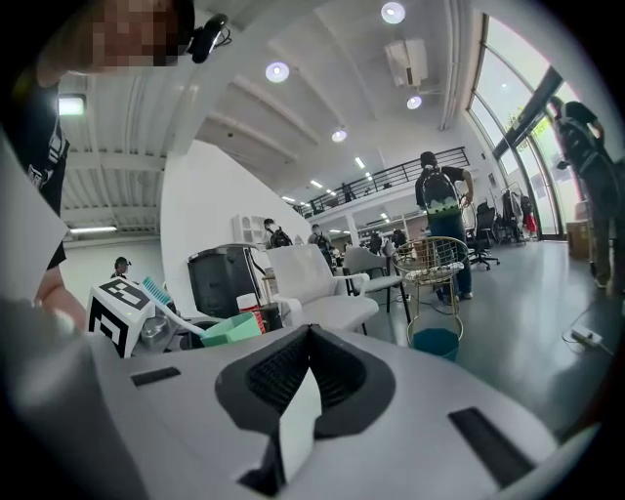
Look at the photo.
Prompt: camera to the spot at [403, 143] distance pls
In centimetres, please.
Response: 426 centimetres

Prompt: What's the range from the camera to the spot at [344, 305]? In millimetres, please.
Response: 861 millimetres

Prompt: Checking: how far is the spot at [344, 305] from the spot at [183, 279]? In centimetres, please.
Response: 153 centimetres

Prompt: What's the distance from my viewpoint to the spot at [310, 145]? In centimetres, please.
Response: 541 centimetres

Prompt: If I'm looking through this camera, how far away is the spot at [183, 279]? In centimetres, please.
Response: 119 centimetres

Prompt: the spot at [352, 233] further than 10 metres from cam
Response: no

